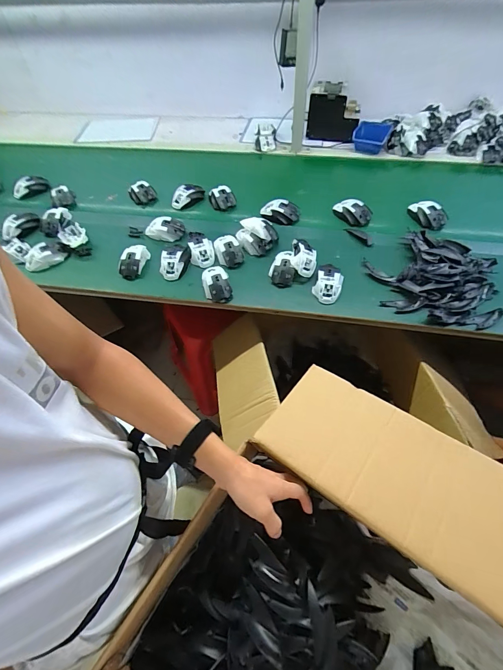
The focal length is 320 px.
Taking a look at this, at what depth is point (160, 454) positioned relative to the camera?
0.52m

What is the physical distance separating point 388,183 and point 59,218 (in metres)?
1.08

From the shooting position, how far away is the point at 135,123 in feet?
4.21

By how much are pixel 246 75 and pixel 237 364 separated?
105.7 cm

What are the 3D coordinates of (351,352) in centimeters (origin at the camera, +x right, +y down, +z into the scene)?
(32.7, 5.8, 105.8)

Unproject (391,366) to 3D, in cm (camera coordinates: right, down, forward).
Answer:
(44.0, 9.9, 101.6)

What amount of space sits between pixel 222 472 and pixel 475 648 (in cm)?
41.2

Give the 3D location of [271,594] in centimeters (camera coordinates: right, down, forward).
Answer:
(2.8, 35.7, 44.4)

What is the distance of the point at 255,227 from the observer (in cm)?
87.5

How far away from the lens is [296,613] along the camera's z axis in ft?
1.41

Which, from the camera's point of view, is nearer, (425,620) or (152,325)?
(425,620)

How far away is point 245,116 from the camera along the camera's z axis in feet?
4.44

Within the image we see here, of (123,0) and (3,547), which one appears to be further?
(123,0)

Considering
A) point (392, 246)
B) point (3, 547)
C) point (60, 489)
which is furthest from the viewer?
point (392, 246)

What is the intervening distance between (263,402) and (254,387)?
5.7cm

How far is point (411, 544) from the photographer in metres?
0.38

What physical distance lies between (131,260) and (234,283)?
0.919 feet

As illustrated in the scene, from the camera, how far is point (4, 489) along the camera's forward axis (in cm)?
25.0

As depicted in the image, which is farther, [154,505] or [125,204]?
[125,204]

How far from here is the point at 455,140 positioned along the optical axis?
3.754 feet

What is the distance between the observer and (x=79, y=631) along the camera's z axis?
14.24 inches

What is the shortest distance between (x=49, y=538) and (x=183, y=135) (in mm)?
1587

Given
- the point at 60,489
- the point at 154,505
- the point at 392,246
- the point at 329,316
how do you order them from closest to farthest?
the point at 60,489 → the point at 154,505 → the point at 329,316 → the point at 392,246
